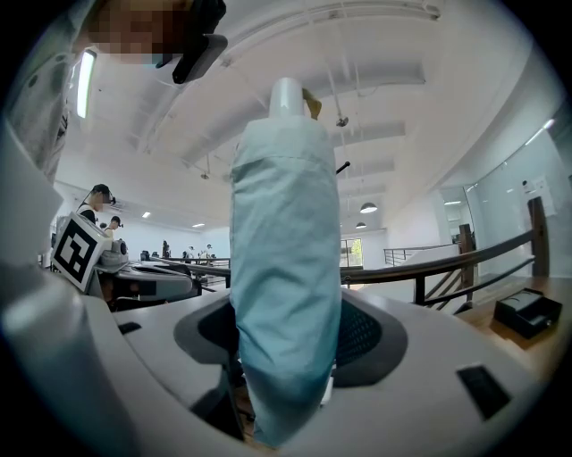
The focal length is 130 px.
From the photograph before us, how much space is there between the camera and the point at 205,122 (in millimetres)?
2142

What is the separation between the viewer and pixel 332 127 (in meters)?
2.576

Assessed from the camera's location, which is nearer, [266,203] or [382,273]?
[266,203]

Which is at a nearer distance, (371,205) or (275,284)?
(275,284)

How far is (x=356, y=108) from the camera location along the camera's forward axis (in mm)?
2023

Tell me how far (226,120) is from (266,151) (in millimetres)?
3305

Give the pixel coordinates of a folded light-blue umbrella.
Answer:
(286, 251)

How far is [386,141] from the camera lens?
2.725m

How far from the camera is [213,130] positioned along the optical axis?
2.412 meters

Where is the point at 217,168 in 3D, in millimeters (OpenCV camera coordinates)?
(-2154, -1772, 3687)

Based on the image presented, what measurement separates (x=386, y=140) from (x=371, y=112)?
1.032 meters

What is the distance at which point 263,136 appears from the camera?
76 millimetres

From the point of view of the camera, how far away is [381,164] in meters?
3.604

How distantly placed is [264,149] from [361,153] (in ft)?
14.198

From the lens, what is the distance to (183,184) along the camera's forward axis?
3691 mm

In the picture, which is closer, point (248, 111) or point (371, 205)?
point (248, 111)

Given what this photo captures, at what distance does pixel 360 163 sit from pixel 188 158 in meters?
5.011

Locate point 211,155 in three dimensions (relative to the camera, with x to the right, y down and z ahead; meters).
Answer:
(-2.067, -1.899, 3.124)
